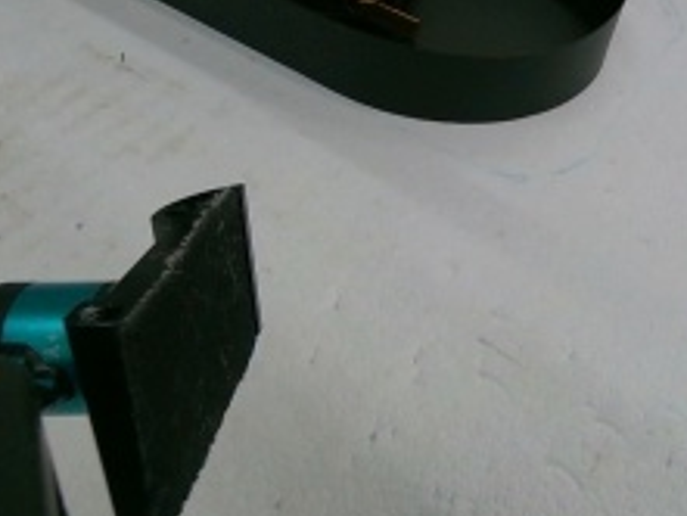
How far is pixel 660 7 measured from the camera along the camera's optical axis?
0.32 metres

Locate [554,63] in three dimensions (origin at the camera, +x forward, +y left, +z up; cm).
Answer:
(23.9, -7.7, 7.1)

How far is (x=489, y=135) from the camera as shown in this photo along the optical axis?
24.8 centimetres

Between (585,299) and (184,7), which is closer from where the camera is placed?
(585,299)

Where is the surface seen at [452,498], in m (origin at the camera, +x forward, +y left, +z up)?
(0.158, -0.026, -0.058)

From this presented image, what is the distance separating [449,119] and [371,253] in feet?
0.24

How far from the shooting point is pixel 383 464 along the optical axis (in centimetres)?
16.4

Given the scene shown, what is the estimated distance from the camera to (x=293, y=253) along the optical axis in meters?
0.21

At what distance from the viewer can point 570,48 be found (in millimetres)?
237

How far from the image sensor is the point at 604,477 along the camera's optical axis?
0.16m

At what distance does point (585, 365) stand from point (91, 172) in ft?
0.54

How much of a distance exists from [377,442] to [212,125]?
0.13 meters

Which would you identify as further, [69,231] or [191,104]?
[191,104]

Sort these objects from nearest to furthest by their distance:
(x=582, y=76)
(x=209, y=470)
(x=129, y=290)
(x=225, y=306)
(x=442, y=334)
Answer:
(x=129, y=290)
(x=225, y=306)
(x=209, y=470)
(x=442, y=334)
(x=582, y=76)

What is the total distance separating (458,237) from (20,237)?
5.13 inches

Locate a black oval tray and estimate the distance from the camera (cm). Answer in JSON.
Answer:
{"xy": [523, 63], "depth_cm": 23.3}

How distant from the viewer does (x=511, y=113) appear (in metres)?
0.25

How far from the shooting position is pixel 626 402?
175 mm
